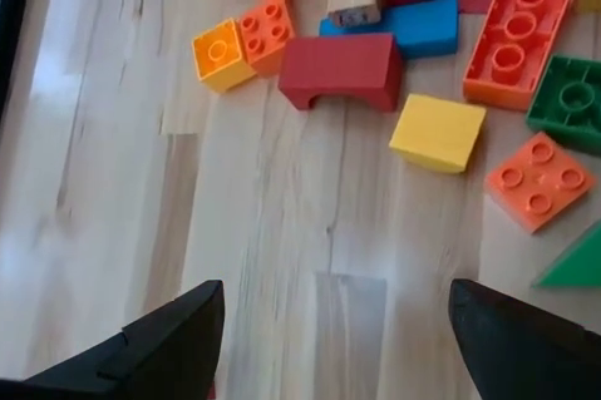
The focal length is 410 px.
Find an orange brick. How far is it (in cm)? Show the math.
Pixel: (538, 181)
Edge pixels: (516, 154), (562, 210)
Apparent span = sqrt((562 - 516)**2 + (210 - 154)**2) = 72 px
Actual span ~ 3.1 cm
Depth = focal length * actual span / apparent span = 410 * 3.1 / 72 = 17.7 cm
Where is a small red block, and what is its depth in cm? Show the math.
Pixel: (349, 64)
Edge pixels: (281, 72), (402, 72)
Apparent span = 402 - 281 = 121 px
Actual span ~ 6.5 cm
Depth = focal length * actual span / apparent span = 410 * 6.5 / 121 = 22.0 cm
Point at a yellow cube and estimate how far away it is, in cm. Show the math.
Pixel: (438, 127)
Edge pixels: (400, 118), (473, 144)
Apparent span = sqrt((473 - 400)**2 + (144 - 118)**2) = 77 px
Actual span ~ 3.7 cm
Depth = focal length * actual span / apparent span = 410 * 3.7 / 77 = 19.7 cm
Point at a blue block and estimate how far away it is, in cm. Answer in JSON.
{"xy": [422, 24], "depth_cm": 21.2}
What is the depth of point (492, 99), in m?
0.20
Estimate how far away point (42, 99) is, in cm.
34.6
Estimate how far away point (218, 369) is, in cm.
24.2
